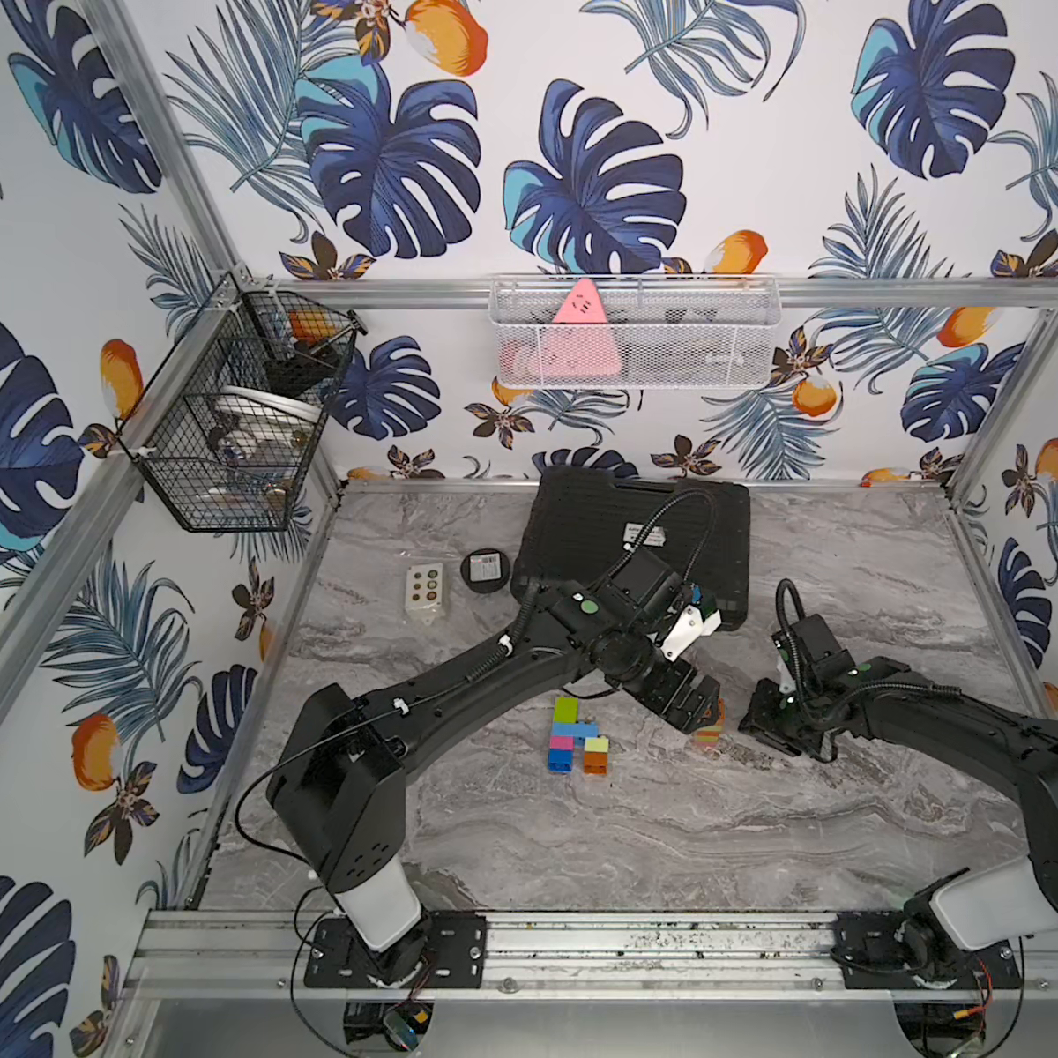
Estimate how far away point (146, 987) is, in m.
0.74
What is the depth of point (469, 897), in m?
0.80
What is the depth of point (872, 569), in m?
1.13
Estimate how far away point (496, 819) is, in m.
0.86
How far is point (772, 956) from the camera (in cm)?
77.0
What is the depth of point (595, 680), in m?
0.99
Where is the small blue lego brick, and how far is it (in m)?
(560, 761), 0.893 m
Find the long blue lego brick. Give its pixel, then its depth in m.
(572, 726), 0.919 m
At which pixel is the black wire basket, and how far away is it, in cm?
(225, 439), 85.2 cm
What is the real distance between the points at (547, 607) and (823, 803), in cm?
52.4
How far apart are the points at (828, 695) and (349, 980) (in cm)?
62.3
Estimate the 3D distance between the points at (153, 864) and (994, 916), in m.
0.93
